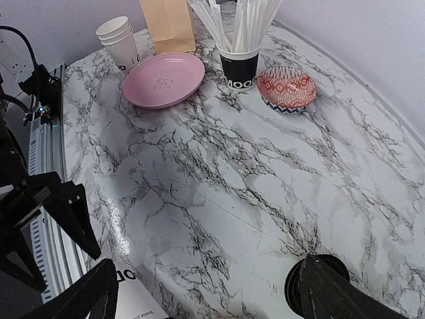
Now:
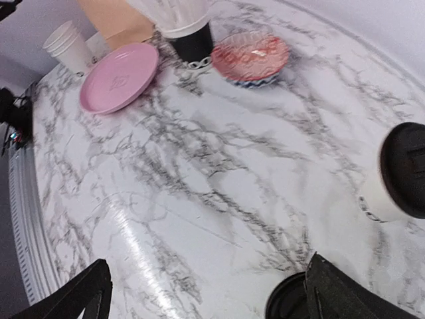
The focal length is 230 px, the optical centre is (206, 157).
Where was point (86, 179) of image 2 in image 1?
[125, 162]
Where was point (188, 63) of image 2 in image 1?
[232, 82]
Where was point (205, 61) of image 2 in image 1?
[247, 83]
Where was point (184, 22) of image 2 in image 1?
[243, 49]
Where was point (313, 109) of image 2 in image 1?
[328, 138]
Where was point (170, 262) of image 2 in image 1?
[205, 242]
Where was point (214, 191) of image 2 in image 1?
[247, 188]
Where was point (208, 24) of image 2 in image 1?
[258, 54]
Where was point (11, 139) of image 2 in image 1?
[36, 113]
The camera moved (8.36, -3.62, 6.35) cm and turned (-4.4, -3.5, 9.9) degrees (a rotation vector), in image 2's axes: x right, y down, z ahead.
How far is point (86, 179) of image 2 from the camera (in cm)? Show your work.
Same point in image 1: (125, 162)
Lens distortion: too large to triangulate
Depth ≈ 36.9 cm
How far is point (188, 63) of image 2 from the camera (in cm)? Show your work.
Same point in image 1: (232, 82)
Lens distortion: too large to triangulate
Depth ≈ 38.0 cm
